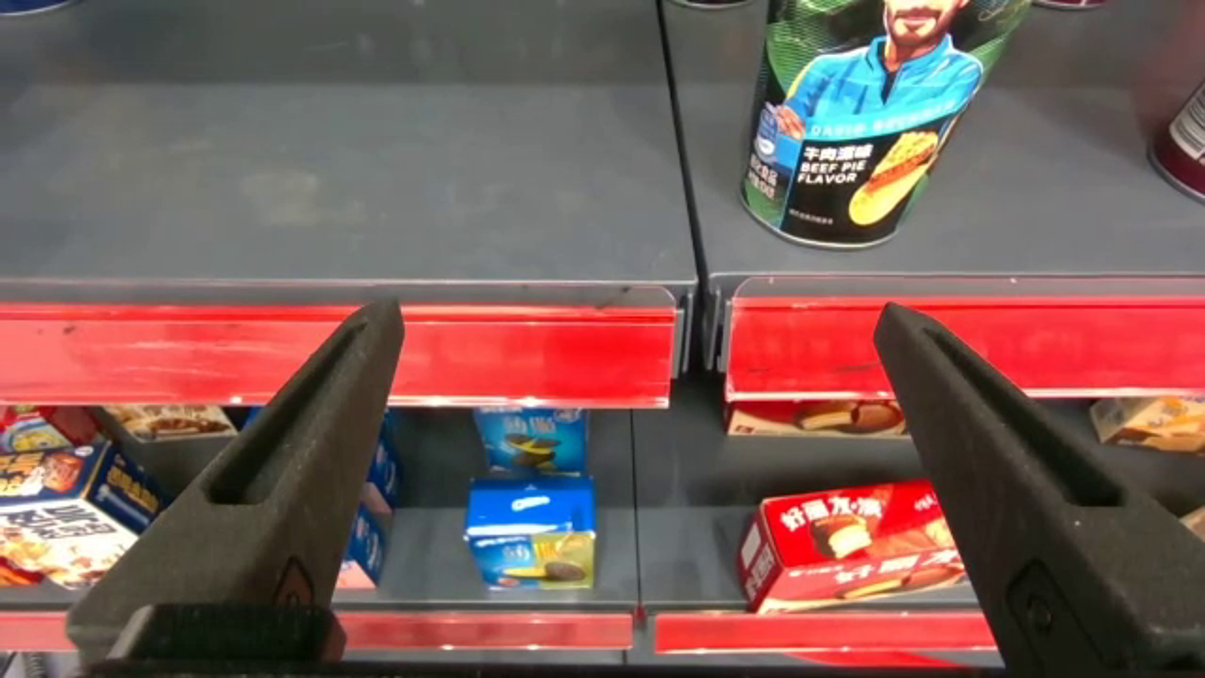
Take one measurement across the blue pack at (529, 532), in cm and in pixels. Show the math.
True span ≈ 9.6 cm
Edges: (465, 532), (594, 532)
Span in pixels = 594 − 465 = 129 px
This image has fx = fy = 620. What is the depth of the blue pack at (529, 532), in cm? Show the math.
Distance = focal length × true span ÷ span in pixels = 620 × 9.6 ÷ 129 = 46.1 cm
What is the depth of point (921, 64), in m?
0.185
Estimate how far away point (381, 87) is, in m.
0.308
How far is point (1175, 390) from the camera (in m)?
0.236
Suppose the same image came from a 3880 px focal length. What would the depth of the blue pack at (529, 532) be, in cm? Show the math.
Distance = focal length × true span ÷ span in pixels = 3880 × 9.6 ÷ 129 = 288.7 cm
